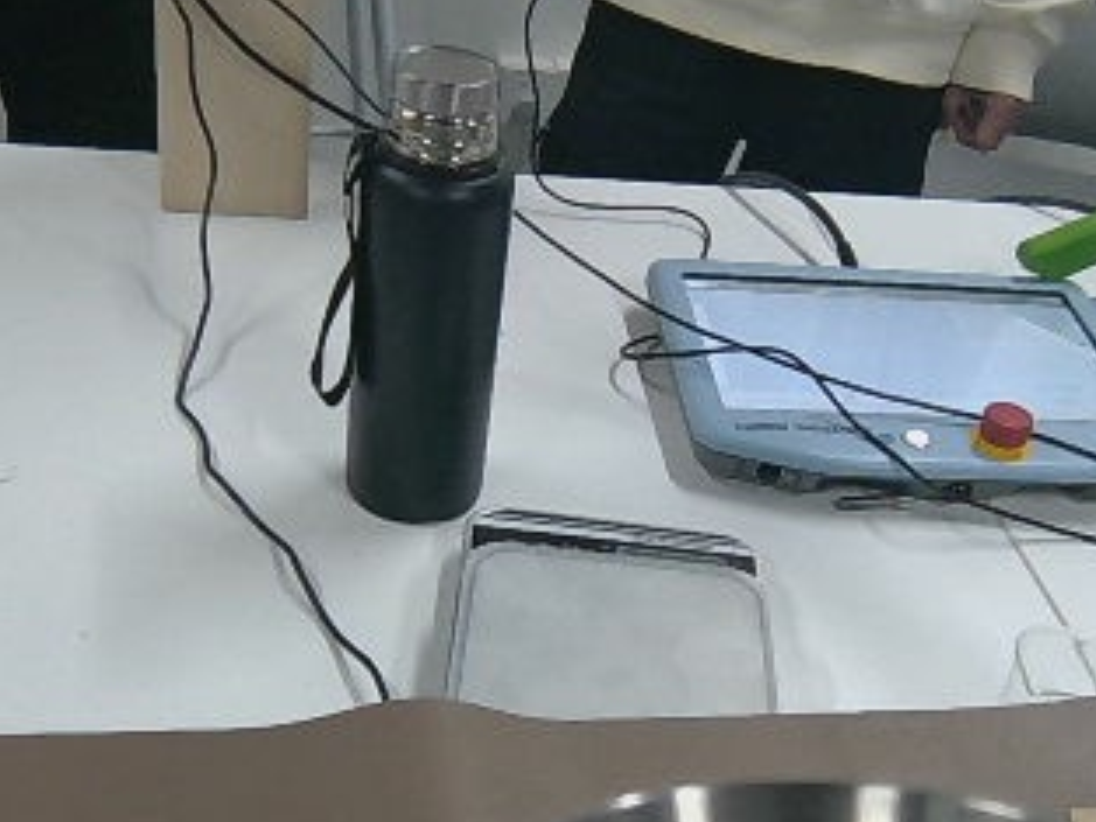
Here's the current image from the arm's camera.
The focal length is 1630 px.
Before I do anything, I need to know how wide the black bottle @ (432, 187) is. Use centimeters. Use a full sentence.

The physical width of the black bottle @ (432, 187) comes out to 6.7 centimeters.

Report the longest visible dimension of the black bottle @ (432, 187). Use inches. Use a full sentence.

A ruler laid along the black bottle @ (432, 187) would read about 9.1 inches.

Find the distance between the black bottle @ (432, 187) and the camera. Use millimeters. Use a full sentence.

The camera sees the black bottle @ (432, 187) at a depth of 721 millimeters.

